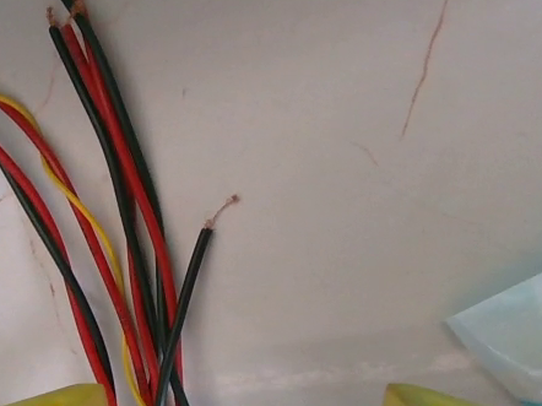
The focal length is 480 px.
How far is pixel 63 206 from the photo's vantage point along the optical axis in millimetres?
152

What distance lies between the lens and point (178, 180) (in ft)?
0.46

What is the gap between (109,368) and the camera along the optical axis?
15.5 centimetres

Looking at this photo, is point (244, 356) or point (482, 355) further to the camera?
point (244, 356)

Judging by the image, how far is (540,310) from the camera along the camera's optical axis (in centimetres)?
11.4

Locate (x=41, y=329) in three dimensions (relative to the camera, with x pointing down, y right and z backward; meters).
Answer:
(0.044, -0.081, -0.161)

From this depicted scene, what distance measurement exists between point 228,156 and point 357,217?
39mm

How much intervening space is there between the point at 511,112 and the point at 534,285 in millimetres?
41

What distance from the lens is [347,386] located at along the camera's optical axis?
0.455ft

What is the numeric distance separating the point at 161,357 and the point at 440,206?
0.307 feet

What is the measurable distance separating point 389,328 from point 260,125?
0.07 metres

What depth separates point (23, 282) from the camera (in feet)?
0.52

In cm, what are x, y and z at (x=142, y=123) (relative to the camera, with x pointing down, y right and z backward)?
(-2.3, -3.8, -14.1)

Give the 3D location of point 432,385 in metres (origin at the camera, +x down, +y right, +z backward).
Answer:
(0.051, 0.045, -0.133)

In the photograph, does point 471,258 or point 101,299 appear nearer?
point 471,258

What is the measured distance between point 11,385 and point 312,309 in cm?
11.8

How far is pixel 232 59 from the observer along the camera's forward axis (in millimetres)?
133

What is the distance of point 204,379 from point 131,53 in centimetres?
10.2

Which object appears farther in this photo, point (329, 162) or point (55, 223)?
point (55, 223)

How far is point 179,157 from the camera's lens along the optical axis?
0.460 feet

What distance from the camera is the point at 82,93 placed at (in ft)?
0.46
